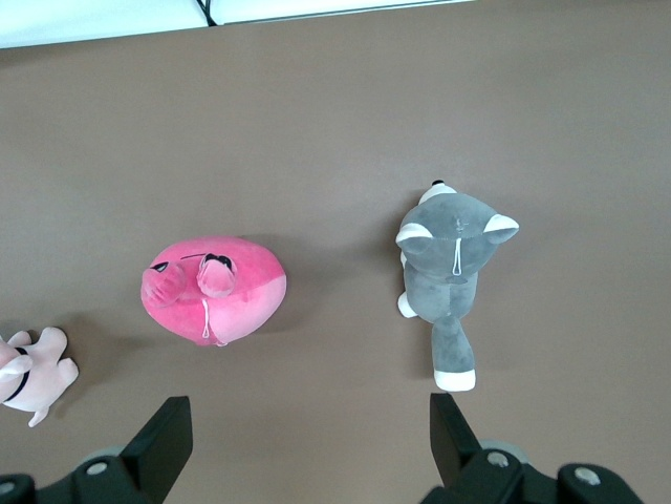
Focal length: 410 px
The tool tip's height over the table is 46.2 cm.
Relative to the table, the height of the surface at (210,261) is 18.6 cm.
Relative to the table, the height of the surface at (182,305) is 14.8 cm.
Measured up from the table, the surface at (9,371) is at 14.7 cm.
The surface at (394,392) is 0.0 cm above the table.
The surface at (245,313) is 12.1 cm above the table.
